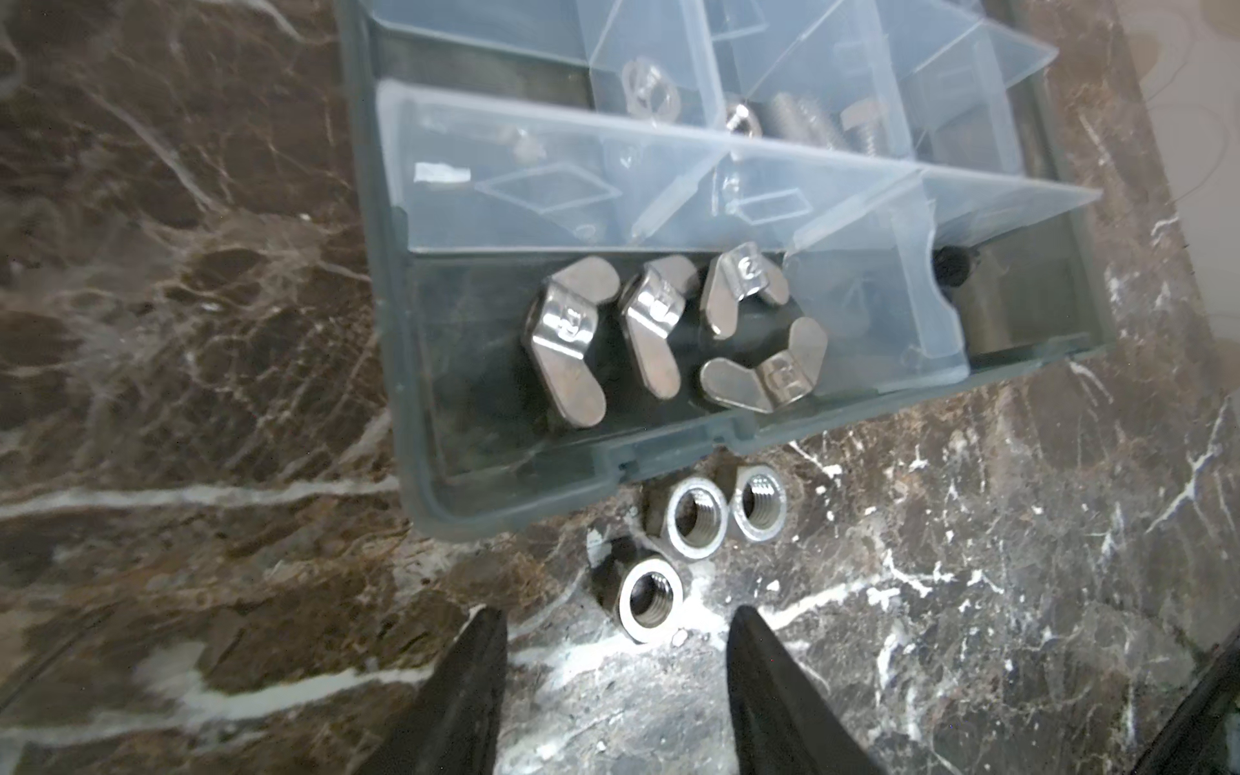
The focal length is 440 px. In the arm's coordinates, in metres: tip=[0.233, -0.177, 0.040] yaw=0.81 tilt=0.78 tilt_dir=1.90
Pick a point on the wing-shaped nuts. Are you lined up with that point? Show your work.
Wing-shaped nuts: pixel (570, 321)
Spot straight below the gripper: (560, 599)
Offset right in the image ≈ -0.006 m, ignoring height (the point only appears right of the landing spot because of the viewpoint)
Offset up in the image ≈ 0.070 m
Image right, in the arm's axes = (cos(yaw), sin(yaw)) = (cos(0.81), sin(0.81)) = (0.689, 0.724)
Image up, in the arm's axes = (-sin(yaw), cos(yaw)) = (-0.724, 0.689)
Move = offset right · image right + offset up · image up = -0.006 · (0.689, 0.724) + 0.070 · (-0.724, 0.689) = (-0.055, 0.044) m
New position = tip + move = (0.233, -0.177) + (-0.055, 0.044) = (0.178, -0.133) m
Length of the move = √((-0.055)² + 0.044²) = 0.070 m
Lined up (within 0.02 m)? 0.070 ≥ 0.02, so no
